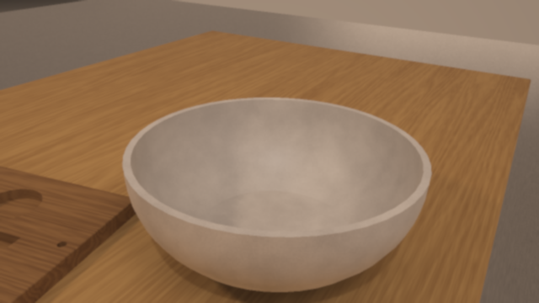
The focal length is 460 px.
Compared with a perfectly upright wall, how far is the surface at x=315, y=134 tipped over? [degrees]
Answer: 18°
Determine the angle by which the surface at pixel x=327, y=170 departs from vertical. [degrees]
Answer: 43°
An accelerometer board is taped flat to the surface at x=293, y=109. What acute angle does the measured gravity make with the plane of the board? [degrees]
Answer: 3°
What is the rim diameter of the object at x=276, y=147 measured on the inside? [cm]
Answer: 18 centimetres
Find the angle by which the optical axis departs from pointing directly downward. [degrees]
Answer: 64°
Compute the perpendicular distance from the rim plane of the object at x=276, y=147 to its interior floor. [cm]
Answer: 7 centimetres
